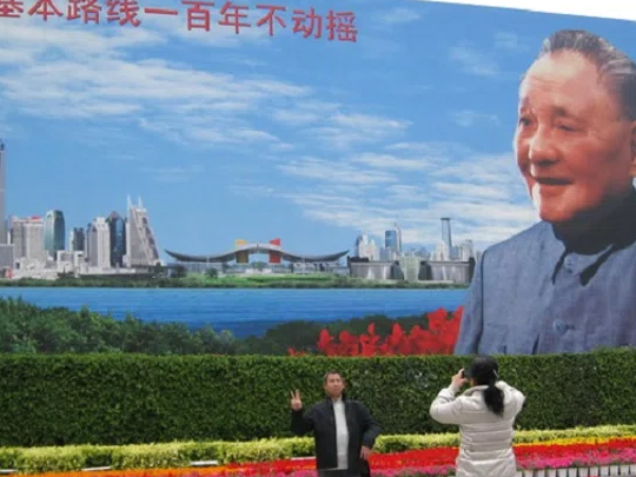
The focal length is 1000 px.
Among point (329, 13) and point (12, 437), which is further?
point (329, 13)

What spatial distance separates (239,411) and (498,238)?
25.5 ft

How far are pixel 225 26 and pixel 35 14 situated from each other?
3703 millimetres

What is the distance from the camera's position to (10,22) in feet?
63.3

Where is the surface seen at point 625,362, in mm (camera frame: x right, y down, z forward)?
(5677, 2279, 18284)

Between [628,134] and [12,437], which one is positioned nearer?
[12,437]

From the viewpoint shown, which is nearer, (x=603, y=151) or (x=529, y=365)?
(x=529, y=365)

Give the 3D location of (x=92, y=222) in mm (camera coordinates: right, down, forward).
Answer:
(-4304, -313, 19211)

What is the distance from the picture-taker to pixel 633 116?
2273 centimetres

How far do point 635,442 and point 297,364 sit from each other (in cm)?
554

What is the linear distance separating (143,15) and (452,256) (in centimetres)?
803

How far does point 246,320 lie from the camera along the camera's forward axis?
1967 cm

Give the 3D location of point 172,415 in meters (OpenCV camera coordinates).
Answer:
(-2.33, 2.84, 16.06)

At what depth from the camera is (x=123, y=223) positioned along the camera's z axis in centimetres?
1940

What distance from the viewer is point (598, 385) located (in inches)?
708

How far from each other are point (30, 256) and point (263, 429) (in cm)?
582

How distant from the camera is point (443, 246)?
21.1 metres

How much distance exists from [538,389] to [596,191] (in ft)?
19.6

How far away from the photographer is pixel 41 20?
19.5m

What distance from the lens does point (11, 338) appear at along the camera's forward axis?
18.3m

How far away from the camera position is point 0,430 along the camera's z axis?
606 inches
